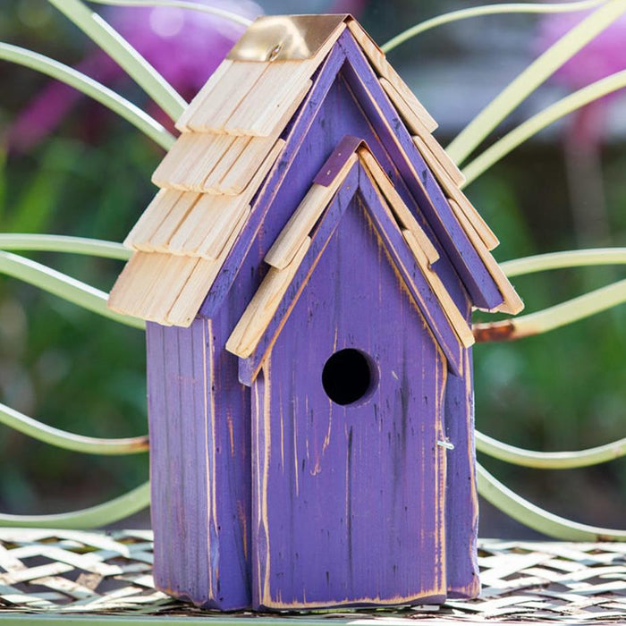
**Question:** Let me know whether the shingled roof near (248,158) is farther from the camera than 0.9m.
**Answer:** Yes

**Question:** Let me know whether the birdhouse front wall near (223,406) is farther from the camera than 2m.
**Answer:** No

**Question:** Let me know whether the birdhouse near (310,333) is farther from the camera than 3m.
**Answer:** No

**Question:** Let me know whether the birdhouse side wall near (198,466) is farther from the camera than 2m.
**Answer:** No

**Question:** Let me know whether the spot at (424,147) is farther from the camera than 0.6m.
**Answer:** Yes

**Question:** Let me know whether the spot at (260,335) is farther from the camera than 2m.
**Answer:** No

